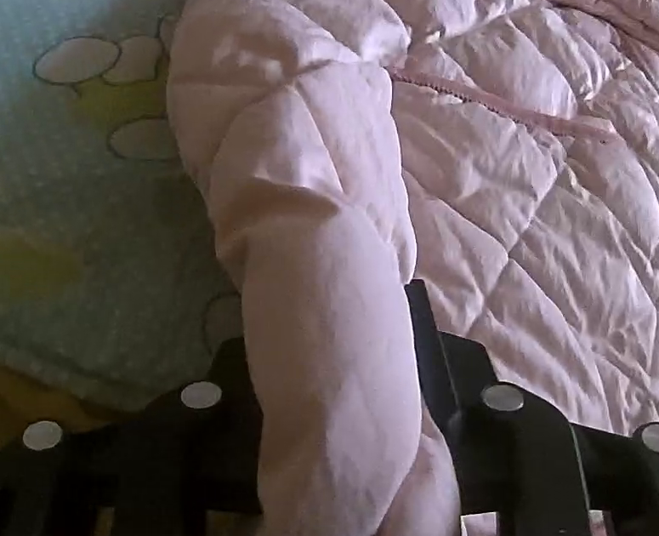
**Question:** Camera distance of the surface at 241,532?
**Answer:** 7.7 centimetres

**Question:** Would you say the surface at 430,162 lies more than 8 centimetres from where the camera is? Write 1 for yes and 0 for no.
**Answer:** 1

**Question:** Is the surface at 315,217 located more distant from the camera compared to the surface at 435,129? Write 1 for yes and 0 for no.
**Answer:** 0

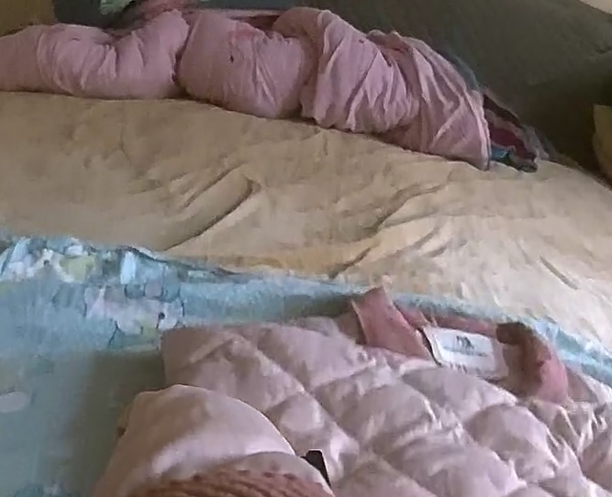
**Question:** Camera distance of the surface at 27,124?
**Answer:** 105.2 centimetres

**Question:** Would you say the surface at 428,198 lies more than 73 centimetres from where the camera is? Write 1 for yes and 0 for no.
**Answer:** 1

**Question:** Is the surface at 6,371 located more distant from the camera compared to the surface at 559,93? Write 1 for yes and 0 for no.
**Answer:** 0

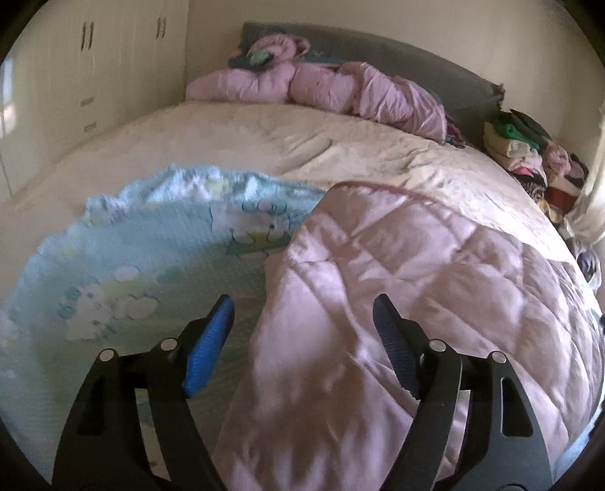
**Question:** Camera distance of the surface at 206,230?
**Answer:** 24.8 centimetres

**Question:** Would you say the surface at 375,278 lies more than 21 centimetres from where the camera is? Write 1 for yes and 0 for no.
**Answer:** 0

**Question:** Is the surface at 157,89 located more distant from the camera compared to the surface at 453,105? Write 1 for yes and 0 for no.
**Answer:** 1

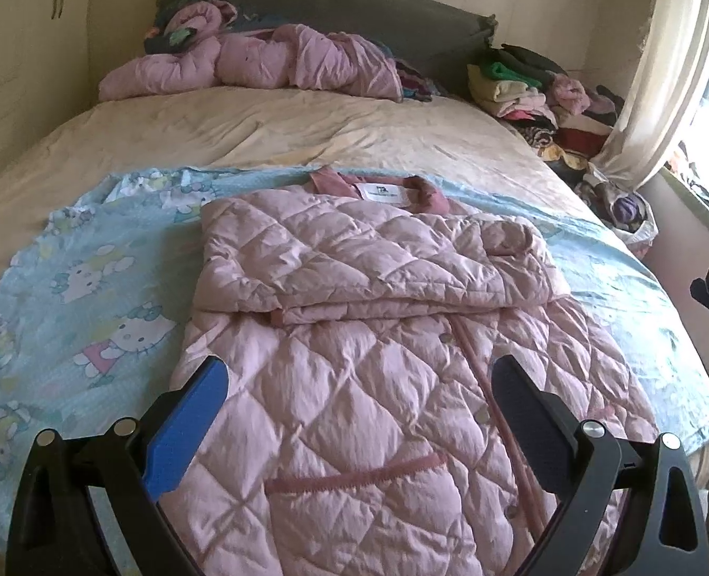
**Question:** Camera distance of the surface at 338,64?
**Answer:** 107.0 centimetres

**Question:** Would you say the surface at 458,12 lies more than 80 centimetres from where the camera is? Write 1 for yes and 0 for no.
**Answer:** 1

**Question:** Is the surface at 490,28 located more distant from the camera compared to the surface at 350,326? Write 1 for yes and 0 for no.
**Answer:** 1

